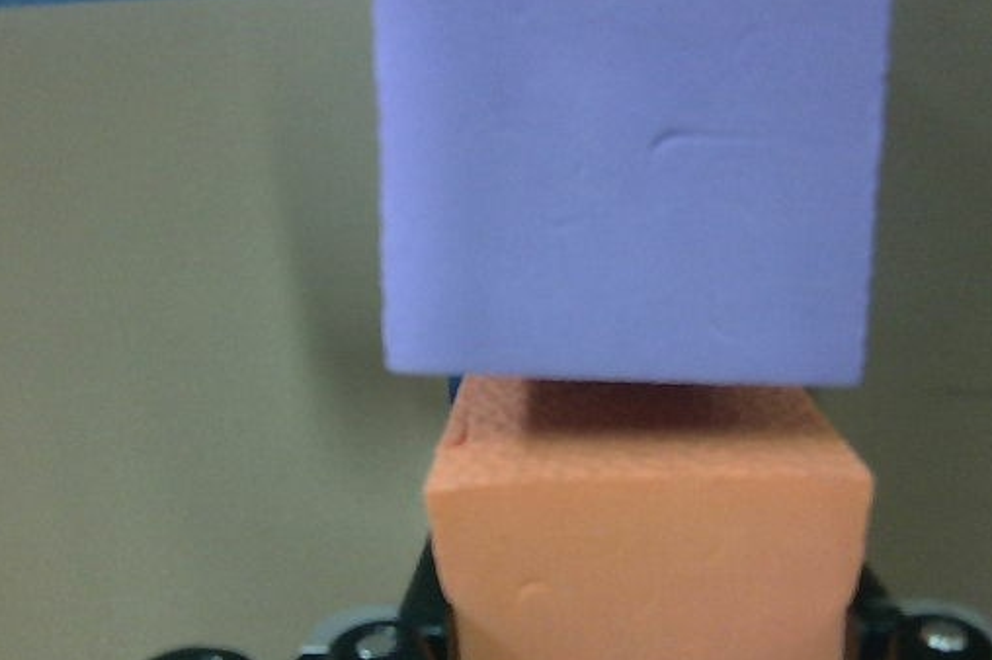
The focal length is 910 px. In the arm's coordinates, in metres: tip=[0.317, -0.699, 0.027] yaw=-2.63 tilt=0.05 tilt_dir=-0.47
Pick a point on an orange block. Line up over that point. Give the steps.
Orange block: pixel (651, 590)
Where the gripper would land: (634, 554)
Error right in the picture ≈ 0.002 m
Error up in the picture ≈ 0.012 m (measured parallel to the ground, though from here the point appears below the landing spot)
Picture right, in the arm's axes = (cos(yaw), sin(yaw)) = (cos(-2.63), sin(-2.63)) = (-0.872, -0.490)
Picture up, in the arm's axes = (-sin(yaw), cos(yaw)) = (0.490, -0.872)
Move = error right × picture right + error up × picture up = 0.002 × (-0.872, -0.490) + 0.012 × (0.490, -0.872) = (0.004, -0.011) m
Target = tip + move = (0.317, -0.699) + (0.004, -0.011) = (0.321, -0.710) m
Distance to move = √(0.004² + (-0.011)²) = 0.012 m
Lined up before moving (within 0.02 m)? 0.012 < 0.02, so yes
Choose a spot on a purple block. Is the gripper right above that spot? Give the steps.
Purple block: pixel (631, 122)
Where the gripper would land: (634, 554)
Error right in the picture ≈ 0.000 m
Error up in the picture ≈ 0.071 m
Picture right, in the arm's axes = (cos(yaw), sin(yaw)) = (cos(-2.63), sin(-2.63)) = (-0.872, -0.490)
Picture up, in the arm's axes = (-sin(yaw), cos(yaw)) = (0.490, -0.872)
Move = error right × picture right + error up × picture up = 0.000 × (-0.872, -0.490) + 0.071 × (0.490, -0.872) = (0.035, -0.062) m
Target = tip + move = (0.317, -0.699) + (0.035, -0.062) = (0.352, -0.761) m
Distance to move = √(0.035² + (-0.062)²) = 0.071 m
Lined up (within 0.02 m)? 0.071 ≥ 0.02, so no
